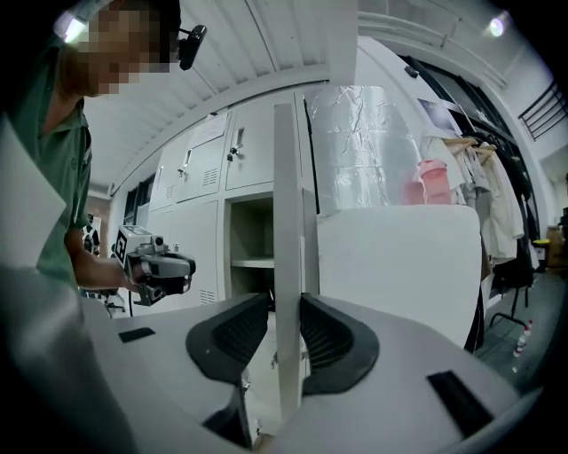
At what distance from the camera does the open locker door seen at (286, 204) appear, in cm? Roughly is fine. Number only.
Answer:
11
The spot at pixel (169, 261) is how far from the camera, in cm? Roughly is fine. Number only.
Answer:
17
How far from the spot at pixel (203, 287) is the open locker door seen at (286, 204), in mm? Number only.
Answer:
473
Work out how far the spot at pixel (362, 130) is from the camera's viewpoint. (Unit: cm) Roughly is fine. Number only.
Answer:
40
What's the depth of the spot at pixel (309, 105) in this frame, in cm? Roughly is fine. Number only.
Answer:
43
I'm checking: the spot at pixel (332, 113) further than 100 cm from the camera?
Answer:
no
